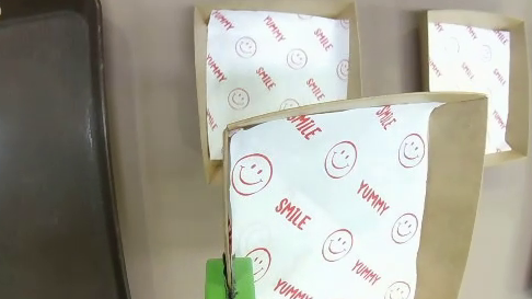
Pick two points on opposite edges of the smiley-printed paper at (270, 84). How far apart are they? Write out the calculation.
Physical size: about 12.0 cm
Endpoints: (206, 84), (347, 84)
Size in the image = 347 - 206 = 141 px
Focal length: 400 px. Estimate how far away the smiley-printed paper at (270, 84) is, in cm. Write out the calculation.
Distance from the camera = focal length * physical size / size in the image = 400 * 12.0 / 141 = 34.0 cm
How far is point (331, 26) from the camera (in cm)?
32.0
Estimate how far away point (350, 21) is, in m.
0.311
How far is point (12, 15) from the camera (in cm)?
29.7
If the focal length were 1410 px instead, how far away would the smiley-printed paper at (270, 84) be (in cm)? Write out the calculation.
Distance from the camera = focal length * physical size / size in the image = 1410 * 12.0 / 141 = 120.0 cm
